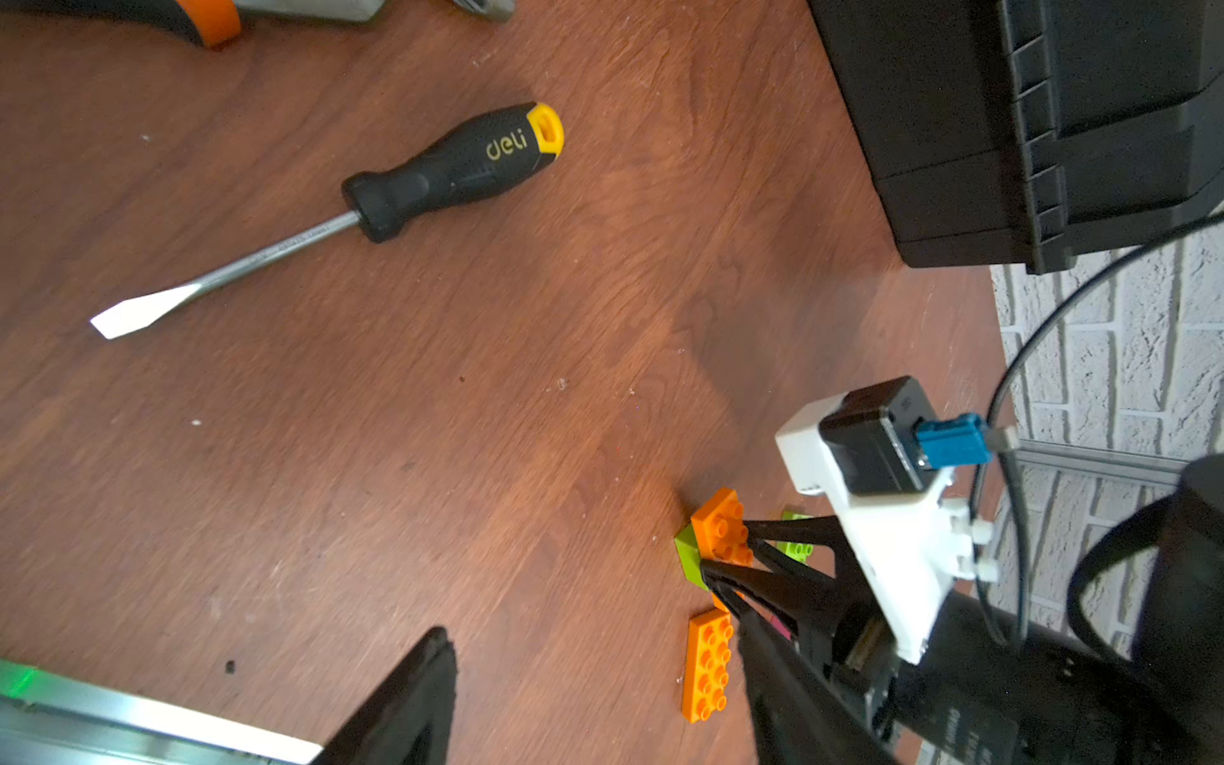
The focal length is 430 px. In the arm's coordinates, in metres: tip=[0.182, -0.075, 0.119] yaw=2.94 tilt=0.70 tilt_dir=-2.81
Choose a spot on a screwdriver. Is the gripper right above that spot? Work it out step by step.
Screwdriver: pixel (507, 141)
Where the gripper would land: (447, 481)
Gap right in the picture: about 0.023 m
Gap up in the picture: about 0.129 m
Picture right, in the arm's axes = (cos(yaw), sin(yaw)) = (cos(2.94), sin(2.94)) = (-0.980, 0.200)
Picture up, in the arm's axes = (-sin(yaw), cos(yaw)) = (-0.200, -0.980)
Move = gap right * picture right + gap up * picture up = 0.023 * (-0.980, 0.200) + 0.129 * (-0.200, -0.980) = (-0.048, -0.122) m
Goal = tip + move = (0.182, -0.075) + (-0.048, -0.122) = (0.134, -0.197) m
Distance to move = sqrt((-0.048)^2 + (-0.122)^2) = 0.131 m
Lined up (within 0.02 m)? 0.131 >= 0.02, so no
